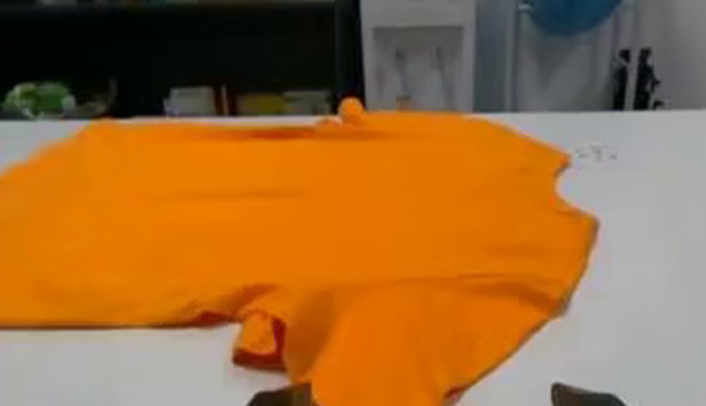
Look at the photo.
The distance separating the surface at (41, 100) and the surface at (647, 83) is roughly 186.1 cm.
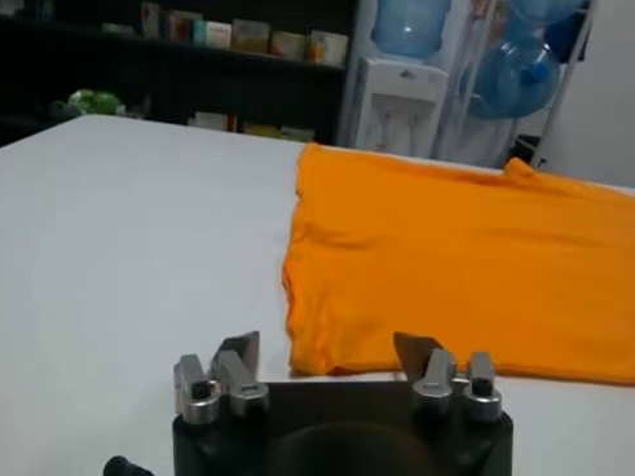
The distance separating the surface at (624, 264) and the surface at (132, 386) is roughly 43.3 cm.
